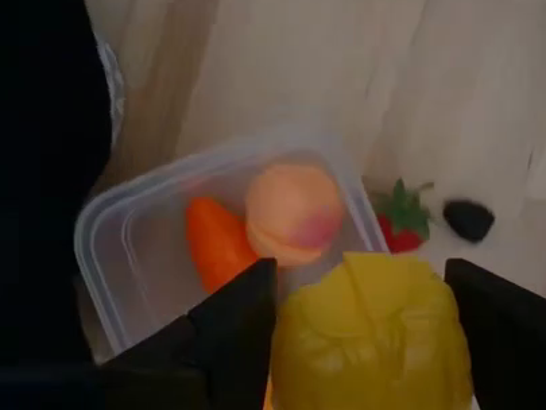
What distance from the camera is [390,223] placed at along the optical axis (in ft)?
0.783

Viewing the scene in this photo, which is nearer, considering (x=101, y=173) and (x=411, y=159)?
(x=411, y=159)

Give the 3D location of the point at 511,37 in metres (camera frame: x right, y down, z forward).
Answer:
(0.132, -0.093, 0.227)

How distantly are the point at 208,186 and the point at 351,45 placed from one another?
11.3 cm

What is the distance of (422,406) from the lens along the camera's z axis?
0.079 m

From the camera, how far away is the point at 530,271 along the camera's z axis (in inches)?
9.35

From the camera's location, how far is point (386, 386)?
0.261ft

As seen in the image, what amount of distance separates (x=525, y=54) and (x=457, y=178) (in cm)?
7.8

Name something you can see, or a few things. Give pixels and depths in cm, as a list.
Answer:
- carrot (216, 244): 22.5 cm
- dark berry (469, 220): 22.8 cm
- red berry (401, 216): 23.7 cm

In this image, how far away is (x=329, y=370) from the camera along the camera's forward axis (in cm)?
8.2

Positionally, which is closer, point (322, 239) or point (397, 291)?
point (397, 291)

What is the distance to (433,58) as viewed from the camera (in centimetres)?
23.5

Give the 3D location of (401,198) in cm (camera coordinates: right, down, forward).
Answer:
(7.3, -0.3, 24.2)

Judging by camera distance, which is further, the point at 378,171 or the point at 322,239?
the point at 378,171

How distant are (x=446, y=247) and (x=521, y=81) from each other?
0.102m

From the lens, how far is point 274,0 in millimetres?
247

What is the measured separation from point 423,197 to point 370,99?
64 millimetres

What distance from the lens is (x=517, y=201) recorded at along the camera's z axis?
23.5 centimetres
